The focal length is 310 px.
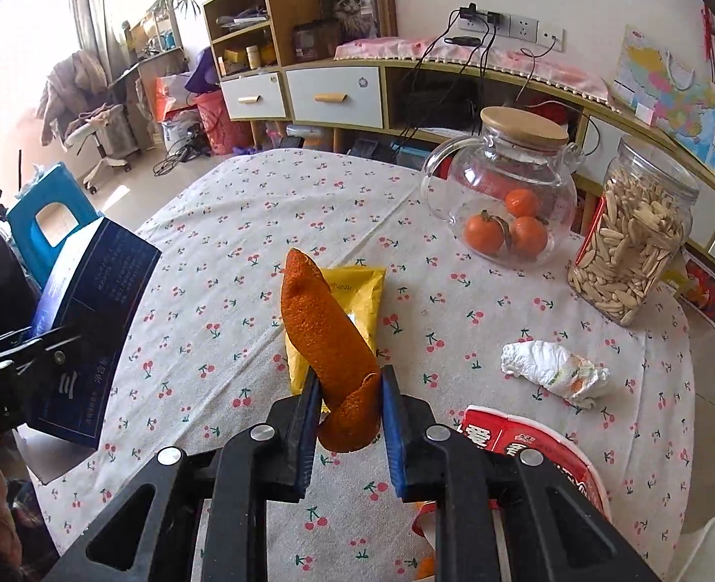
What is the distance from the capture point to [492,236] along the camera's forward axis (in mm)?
261

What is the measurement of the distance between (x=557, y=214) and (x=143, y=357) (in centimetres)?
40.0

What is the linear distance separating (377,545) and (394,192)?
0.342 metres

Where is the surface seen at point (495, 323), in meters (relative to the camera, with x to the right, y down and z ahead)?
(0.110, 0.026, 0.229)

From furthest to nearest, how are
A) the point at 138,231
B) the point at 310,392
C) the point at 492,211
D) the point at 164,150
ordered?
the point at 164,150 > the point at 138,231 > the point at 492,211 > the point at 310,392

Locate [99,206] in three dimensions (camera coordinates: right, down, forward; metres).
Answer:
(-1.558, -0.526, 1.324)

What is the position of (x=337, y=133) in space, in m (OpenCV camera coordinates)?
(-0.066, -0.539, 0.956)

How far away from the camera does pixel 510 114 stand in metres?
0.222

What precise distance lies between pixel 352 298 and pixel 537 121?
0.233 m

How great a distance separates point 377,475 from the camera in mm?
166

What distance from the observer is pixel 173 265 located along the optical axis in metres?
0.312

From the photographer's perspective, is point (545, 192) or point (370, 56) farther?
point (370, 56)

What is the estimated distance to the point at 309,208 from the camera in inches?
13.53

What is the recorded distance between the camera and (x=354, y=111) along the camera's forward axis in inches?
32.74

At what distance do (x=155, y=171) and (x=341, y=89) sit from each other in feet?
4.379

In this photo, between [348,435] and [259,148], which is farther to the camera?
[259,148]

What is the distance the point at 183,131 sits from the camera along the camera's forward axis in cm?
145.6

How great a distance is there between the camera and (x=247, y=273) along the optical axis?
287 millimetres

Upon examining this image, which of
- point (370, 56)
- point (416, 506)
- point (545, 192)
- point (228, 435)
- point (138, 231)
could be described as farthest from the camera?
point (370, 56)

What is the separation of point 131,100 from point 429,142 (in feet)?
7.440

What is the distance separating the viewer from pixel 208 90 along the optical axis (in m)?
1.145

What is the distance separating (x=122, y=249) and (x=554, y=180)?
0.309 meters
